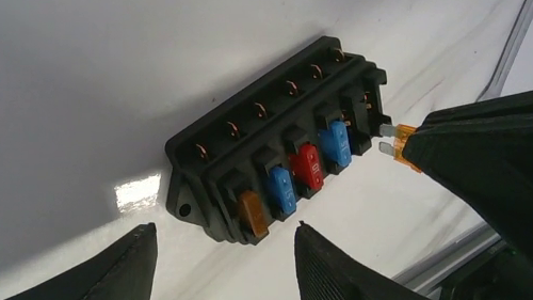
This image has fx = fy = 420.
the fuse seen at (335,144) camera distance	6.6 inches
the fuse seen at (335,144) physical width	0.4 inches
